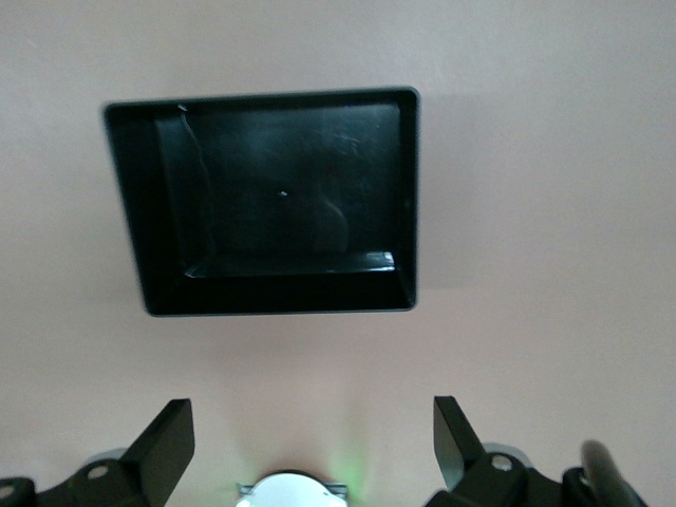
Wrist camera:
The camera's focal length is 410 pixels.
depth check: the spot at (439, 87) vs the spot at (486, 317), which is farther
Answer: Farther: the spot at (486, 317)
The spot at (304, 176) is how far from the camera? No need to be exact.
Answer: About 21 in.
How do the spot at (210, 167) and the spot at (35, 454) compare, which is closer to the camera?
Answer: It's the spot at (210, 167).
distance from the spot at (486, 317) to the spot at (210, 167)? No need to be exact.
Answer: My estimate is 17 in.
Straight-line distance, the spot at (62, 389) to the spot at (304, 176)? No need to be exact.
Answer: About 21 in apart.
How far is the spot at (35, 454) located from the spot at (373, 43)? No need to be exact.
Answer: I'd say 33 in.
which one is more distant the spot at (62, 389) or the spot at (373, 43)
Answer: The spot at (62, 389) is farther.
